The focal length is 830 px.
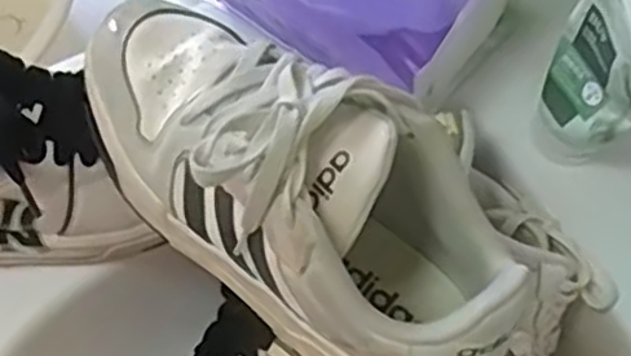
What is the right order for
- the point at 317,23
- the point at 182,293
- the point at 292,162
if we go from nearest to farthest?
1. the point at 292,162
2. the point at 317,23
3. the point at 182,293

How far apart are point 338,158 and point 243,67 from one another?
0.07 meters

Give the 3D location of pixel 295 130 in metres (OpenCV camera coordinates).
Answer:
(-0.008, -0.019, 0.327)

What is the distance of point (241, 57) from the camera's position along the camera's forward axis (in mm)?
380

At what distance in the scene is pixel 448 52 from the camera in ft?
1.52

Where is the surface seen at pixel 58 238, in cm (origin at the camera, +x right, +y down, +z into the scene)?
(-13.8, 3.3, 43.9)

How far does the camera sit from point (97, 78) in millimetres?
400

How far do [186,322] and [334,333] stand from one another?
19.8cm

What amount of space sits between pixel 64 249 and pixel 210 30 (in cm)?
14.7

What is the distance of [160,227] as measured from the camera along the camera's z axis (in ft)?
1.28

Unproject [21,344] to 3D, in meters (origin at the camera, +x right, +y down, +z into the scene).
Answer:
(-0.165, 0.093, 0.455)

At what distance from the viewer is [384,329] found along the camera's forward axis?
1.089 feet

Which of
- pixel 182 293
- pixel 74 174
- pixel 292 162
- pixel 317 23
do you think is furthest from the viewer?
pixel 182 293

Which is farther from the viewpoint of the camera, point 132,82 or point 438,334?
point 132,82

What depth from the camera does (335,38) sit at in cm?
46.7

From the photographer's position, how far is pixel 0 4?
41.98 inches

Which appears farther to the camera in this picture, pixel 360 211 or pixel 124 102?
pixel 124 102

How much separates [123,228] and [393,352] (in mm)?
176

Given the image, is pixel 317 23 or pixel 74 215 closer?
pixel 74 215

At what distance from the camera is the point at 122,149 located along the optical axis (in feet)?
1.28

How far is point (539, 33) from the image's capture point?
20.96 inches

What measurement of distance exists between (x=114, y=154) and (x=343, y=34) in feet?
0.48

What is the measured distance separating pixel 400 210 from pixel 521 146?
157 millimetres
